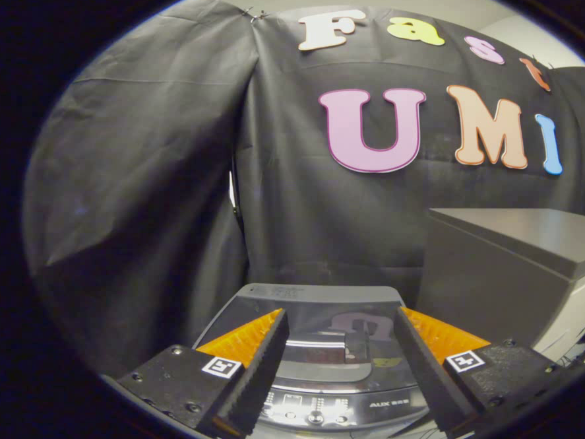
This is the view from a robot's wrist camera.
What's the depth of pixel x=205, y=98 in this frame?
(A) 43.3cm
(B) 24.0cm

A

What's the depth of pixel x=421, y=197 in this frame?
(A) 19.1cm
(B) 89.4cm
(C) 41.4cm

C

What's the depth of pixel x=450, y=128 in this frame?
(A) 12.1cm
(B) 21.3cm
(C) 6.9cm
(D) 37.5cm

D

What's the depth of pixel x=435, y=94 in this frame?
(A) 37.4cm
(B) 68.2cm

A

